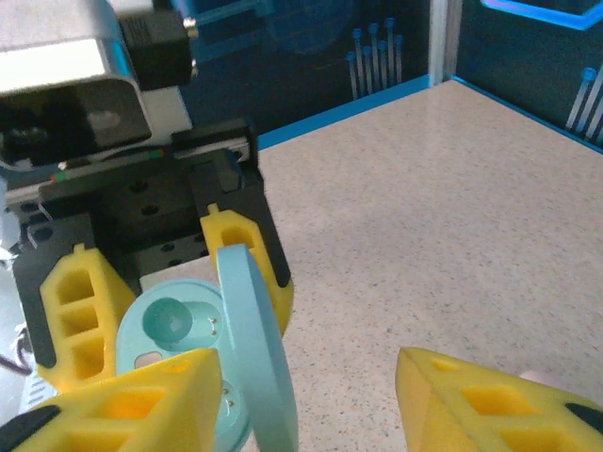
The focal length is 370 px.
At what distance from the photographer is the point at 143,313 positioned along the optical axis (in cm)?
11.8

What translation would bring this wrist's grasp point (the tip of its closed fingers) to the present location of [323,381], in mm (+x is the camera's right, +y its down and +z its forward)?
(20, 124, 290)

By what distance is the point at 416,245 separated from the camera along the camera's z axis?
48.7cm

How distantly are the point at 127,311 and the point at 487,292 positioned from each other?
0.406m

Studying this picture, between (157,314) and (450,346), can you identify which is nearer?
(157,314)

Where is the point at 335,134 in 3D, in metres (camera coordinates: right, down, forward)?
(0.064, -0.187, 0.721)

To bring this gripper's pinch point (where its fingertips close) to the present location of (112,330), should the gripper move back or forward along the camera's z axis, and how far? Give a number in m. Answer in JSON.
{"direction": "forward", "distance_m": 0.025}

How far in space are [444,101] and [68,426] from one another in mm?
800

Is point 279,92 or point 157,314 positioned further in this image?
point 279,92

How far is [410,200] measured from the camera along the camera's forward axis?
55.1 cm

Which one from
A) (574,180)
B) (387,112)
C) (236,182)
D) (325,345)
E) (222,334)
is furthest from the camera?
(387,112)

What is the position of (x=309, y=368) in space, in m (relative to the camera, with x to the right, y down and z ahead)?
(0.007, 0.149, 0.396)

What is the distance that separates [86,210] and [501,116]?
27.96 inches

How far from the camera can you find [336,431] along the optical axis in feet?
1.137

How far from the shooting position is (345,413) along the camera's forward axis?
0.357 m

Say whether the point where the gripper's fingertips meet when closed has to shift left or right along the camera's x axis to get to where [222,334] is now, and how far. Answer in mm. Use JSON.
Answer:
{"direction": "left", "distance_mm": 27}

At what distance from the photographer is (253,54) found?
692 mm

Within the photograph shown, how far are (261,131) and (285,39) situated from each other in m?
0.187

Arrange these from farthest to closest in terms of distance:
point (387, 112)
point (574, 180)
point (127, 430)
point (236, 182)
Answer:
1. point (387, 112)
2. point (574, 180)
3. point (236, 182)
4. point (127, 430)

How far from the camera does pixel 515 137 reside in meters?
0.607

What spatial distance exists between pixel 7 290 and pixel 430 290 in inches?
25.54

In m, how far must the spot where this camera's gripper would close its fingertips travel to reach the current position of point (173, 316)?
0.053

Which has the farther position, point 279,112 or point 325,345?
point 279,112

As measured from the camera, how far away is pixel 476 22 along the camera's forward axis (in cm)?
70.9

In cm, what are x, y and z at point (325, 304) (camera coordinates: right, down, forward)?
(2.8, 9.1, 45.0)

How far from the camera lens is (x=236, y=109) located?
0.746m

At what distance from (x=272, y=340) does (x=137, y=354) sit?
0.168 feet
